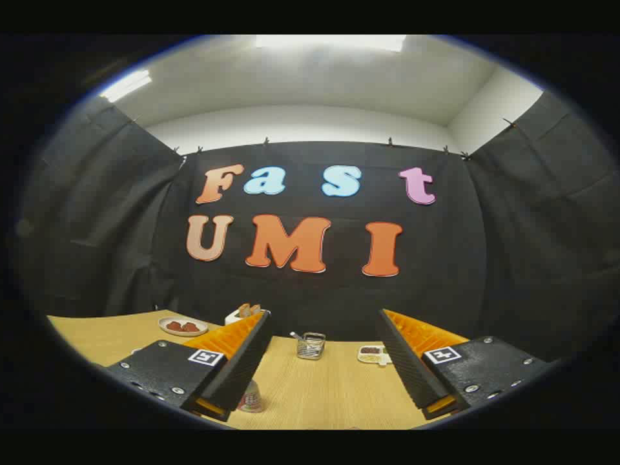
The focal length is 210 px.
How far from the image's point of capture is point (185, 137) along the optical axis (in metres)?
1.833

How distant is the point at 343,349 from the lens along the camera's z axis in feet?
2.353

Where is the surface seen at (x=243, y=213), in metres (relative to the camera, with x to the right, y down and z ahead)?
(-0.336, -0.112, 1.033)

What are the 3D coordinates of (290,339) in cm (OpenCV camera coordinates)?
(-9.2, 53.9, 82.0)

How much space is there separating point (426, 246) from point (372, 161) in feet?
1.906

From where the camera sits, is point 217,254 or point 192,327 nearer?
point 192,327

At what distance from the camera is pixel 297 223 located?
0.991 metres

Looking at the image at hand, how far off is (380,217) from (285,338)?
777mm

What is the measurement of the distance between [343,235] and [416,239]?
35.2 centimetres

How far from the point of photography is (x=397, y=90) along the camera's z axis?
1.579 meters

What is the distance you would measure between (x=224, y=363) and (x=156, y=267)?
1163 mm

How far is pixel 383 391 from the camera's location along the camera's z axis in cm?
37.8

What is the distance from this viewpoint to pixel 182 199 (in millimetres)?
1092

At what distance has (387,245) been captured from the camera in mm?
925

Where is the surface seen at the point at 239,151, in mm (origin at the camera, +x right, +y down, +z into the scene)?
(-429, -567, 1152)

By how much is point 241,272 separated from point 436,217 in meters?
1.015

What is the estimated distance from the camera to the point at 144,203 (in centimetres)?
90.4

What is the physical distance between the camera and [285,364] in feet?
1.880

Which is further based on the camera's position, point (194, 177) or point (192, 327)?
point (194, 177)

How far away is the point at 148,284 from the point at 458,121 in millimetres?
3290
